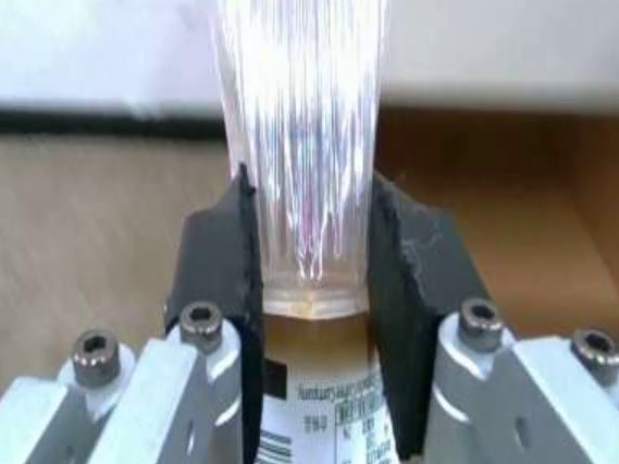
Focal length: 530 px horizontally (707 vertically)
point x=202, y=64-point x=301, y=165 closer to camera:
point x=301, y=165
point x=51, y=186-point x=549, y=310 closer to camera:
point x=549, y=310
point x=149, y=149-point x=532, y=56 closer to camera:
point x=532, y=56
